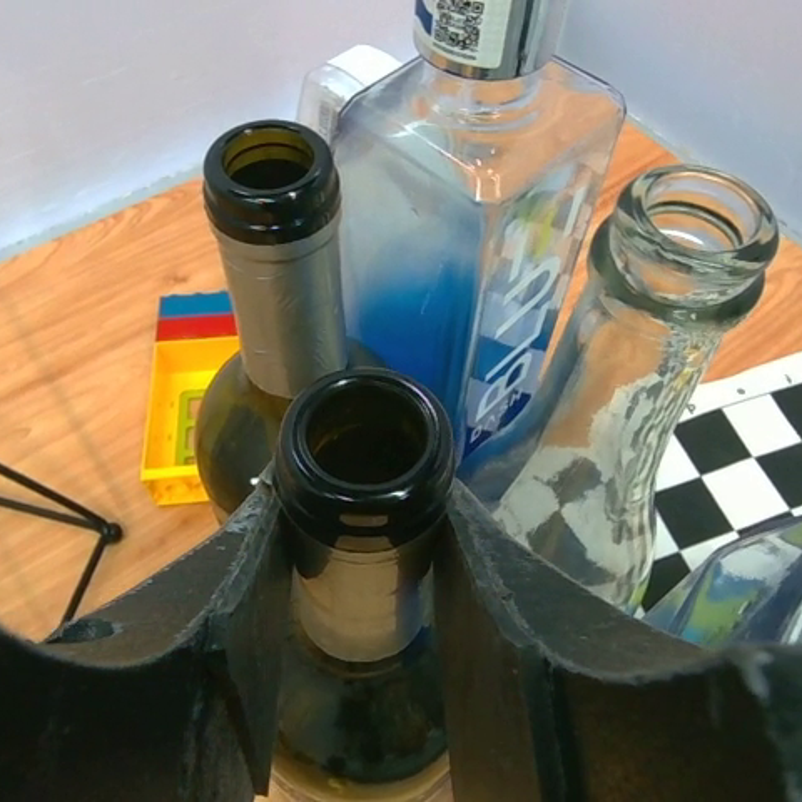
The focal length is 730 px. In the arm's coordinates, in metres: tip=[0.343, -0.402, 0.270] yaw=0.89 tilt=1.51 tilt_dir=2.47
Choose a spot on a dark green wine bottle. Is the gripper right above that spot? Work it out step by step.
Dark green wine bottle: at (366, 458)
Spot straight below the gripper: (365, 492)
Gap right in the image ≈ 0.000 m
Gap up in the image ≈ -0.005 m (measured parallel to the ground, though from here the point appears above the landing spot)
Image right, in the arm's axes = (cos(yaw), sin(yaw)) = (cos(0.89), sin(0.89)) = (0.629, 0.777)
Image up, in the arm's axes = (-sin(yaw), cos(yaw)) = (-0.777, 0.629)
Move = gap right * image right + gap up * image up = 0.000 * (0.629, 0.777) + (-0.005) * (-0.777, 0.629) = (0.004, -0.003) m
Target = tip + move = (0.343, -0.402) + (0.004, -0.003) = (0.347, -0.405) m
Distance to move = sqrt(0.004^2 + (-0.003)^2) = 0.005 m
Lined up (within 0.02 m)? 0.005 < 0.02, so yes
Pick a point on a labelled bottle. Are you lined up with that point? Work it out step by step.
Labelled bottle: at (268, 166)
Spot straight below the gripper: (365, 492)
Gap right in the image ≈ -0.020 m
Gap up in the image ≈ 0.055 m
Image right, in the arm's axes = (cos(yaw), sin(yaw)) = (cos(0.89), sin(0.89)) = (0.629, 0.777)
Image up, in the arm's axes = (-sin(yaw), cos(yaw)) = (-0.777, 0.629)
Move = gap right * image right + gap up * image up = -0.020 * (0.629, 0.777) + 0.055 * (-0.777, 0.629) = (-0.055, 0.019) m
Target = tip + move = (0.343, -0.402) + (-0.055, 0.019) = (0.288, -0.383) m
Distance to move = sqrt((-0.055)^2 + 0.019^2) = 0.058 m
Lined up (within 0.02 m)? 0.058 >= 0.02, so no
